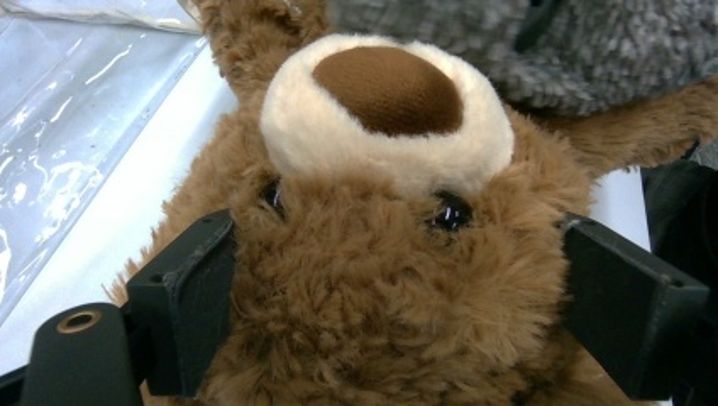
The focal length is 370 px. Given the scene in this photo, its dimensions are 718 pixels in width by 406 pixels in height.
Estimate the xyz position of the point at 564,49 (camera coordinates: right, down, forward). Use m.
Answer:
(0.061, -0.046, 0.109)

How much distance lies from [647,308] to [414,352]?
0.043 metres

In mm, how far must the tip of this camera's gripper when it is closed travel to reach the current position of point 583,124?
72

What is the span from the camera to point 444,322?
0.074m

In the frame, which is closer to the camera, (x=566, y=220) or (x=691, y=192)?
(x=566, y=220)

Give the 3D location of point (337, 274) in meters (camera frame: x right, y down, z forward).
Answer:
(-0.004, 0.015, 0.076)

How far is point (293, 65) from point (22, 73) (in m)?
0.319

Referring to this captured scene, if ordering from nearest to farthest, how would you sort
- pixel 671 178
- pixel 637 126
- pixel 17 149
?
pixel 637 126 < pixel 17 149 < pixel 671 178

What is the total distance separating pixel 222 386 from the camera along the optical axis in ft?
0.261

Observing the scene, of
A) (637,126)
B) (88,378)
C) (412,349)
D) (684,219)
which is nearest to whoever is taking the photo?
(88,378)

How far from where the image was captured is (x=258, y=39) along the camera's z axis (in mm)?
149

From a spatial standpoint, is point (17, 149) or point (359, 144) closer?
point (359, 144)

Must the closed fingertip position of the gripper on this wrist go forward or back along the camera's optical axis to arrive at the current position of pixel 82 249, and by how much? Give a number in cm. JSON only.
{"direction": "forward", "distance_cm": 8.8}

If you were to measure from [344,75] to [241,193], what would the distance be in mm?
37

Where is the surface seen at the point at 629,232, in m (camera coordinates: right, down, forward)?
(0.134, 0.015, 0.181)

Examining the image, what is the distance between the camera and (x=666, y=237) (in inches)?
10.68

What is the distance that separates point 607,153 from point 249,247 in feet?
0.380

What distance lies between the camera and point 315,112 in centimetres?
8.3

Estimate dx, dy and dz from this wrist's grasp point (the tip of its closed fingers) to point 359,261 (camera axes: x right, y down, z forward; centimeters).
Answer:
(-0.9, 0.4, -3.8)

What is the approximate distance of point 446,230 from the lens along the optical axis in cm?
7.9

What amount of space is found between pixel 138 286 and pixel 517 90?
108 millimetres

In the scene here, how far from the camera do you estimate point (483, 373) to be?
7.6 centimetres

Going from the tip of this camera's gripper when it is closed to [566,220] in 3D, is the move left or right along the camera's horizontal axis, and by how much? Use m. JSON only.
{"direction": "right", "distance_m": 0.038}

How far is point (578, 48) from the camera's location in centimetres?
10.8

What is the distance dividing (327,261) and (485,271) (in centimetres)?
3.3

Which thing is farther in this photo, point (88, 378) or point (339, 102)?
point (339, 102)

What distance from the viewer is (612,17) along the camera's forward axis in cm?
10.4
